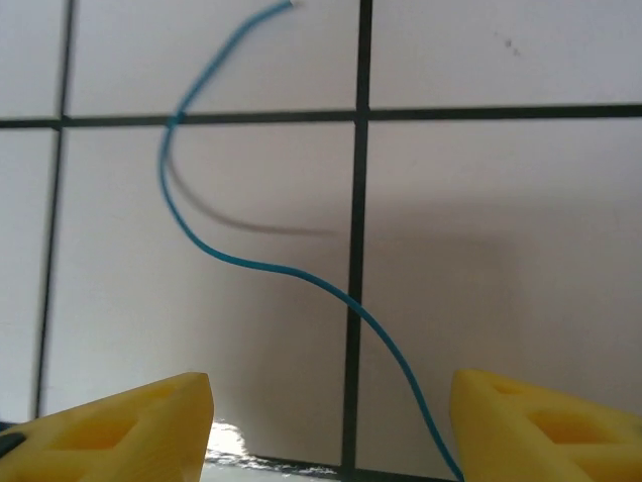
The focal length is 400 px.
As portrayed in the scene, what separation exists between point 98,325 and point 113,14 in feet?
0.333

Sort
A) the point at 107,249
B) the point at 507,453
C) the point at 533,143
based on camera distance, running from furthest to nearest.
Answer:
1. the point at 107,249
2. the point at 533,143
3. the point at 507,453

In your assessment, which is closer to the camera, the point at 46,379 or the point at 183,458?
the point at 183,458

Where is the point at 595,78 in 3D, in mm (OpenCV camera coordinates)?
(72, -43, 104)

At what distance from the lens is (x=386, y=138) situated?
0.368ft

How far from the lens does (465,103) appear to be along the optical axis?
0.109 meters

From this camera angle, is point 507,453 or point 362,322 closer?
point 507,453

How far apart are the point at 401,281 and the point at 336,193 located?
0.100 ft

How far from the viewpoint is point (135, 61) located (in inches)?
5.05

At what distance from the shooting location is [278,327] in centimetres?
11.4

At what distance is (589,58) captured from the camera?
0.343ft

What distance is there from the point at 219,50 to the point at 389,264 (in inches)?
3.29

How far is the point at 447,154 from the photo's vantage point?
0.358 ft

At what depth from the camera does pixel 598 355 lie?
9.9 cm

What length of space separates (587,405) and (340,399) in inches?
2.34

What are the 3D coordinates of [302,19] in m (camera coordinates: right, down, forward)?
(-0.006, -0.066, 0.119)

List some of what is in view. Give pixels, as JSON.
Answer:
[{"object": "loose blue cable", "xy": [252, 263]}]

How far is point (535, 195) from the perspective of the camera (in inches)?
4.11
